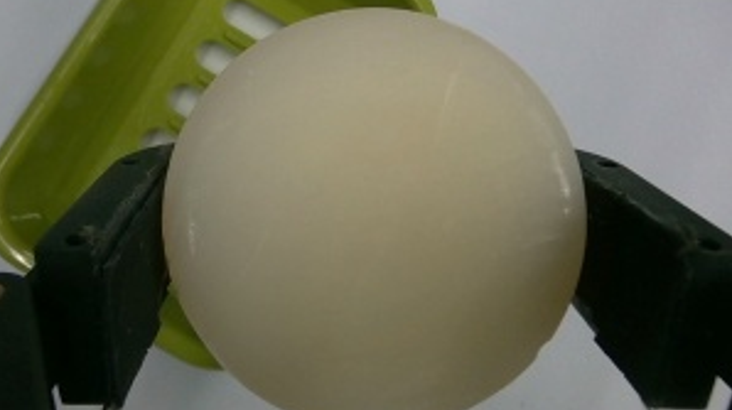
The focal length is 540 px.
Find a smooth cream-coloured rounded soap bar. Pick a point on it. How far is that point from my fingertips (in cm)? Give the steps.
Where the fingertips would meet: at (360, 180), depth ≈ 11.4 cm
Smooth cream-coloured rounded soap bar: at (374, 207), depth ≈ 7.4 cm
Forward = object depth - fingertip depth = 7.4 - 11.4 = -4.0 cm
Right of the fingertips ≈ -0.1 cm
Down from the fingertips ≈ 0.1 cm
Distance = √(forward² + right² + down²) = √((-4.0)² + (-0.1)² + 0.1²) = 4.0 cm
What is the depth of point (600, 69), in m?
0.206
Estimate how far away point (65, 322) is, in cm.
6.6
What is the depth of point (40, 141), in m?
0.151
